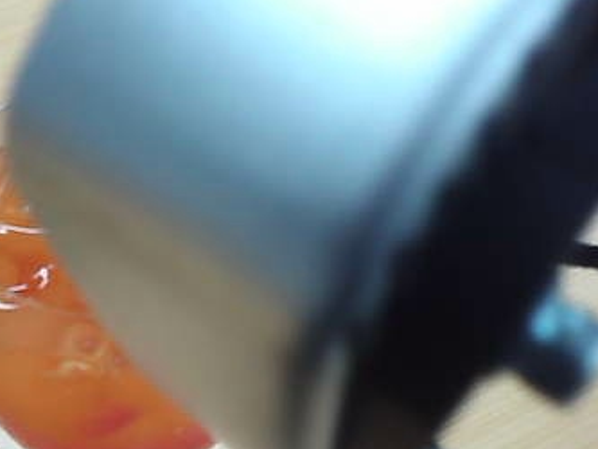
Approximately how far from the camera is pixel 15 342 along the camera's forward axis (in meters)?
0.16

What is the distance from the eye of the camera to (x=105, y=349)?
157 mm

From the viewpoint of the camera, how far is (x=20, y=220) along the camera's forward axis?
17.1 cm

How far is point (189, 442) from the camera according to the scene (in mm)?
186

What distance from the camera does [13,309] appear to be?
6.21 inches

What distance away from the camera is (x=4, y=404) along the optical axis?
0.17 meters
